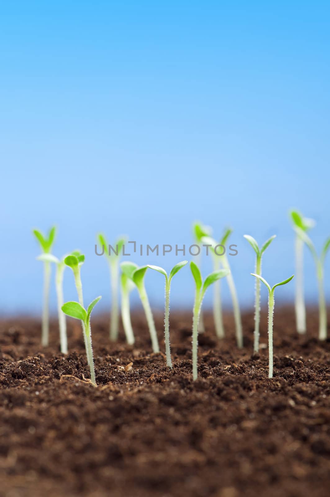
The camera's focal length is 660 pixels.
Tell me how long the young sprout at pixel 300,269 is, end to end. (in mm) -> 54
Estimate the physical length of the blurred seedling at pixel 258,272 from the picture. (in mm) -> 41
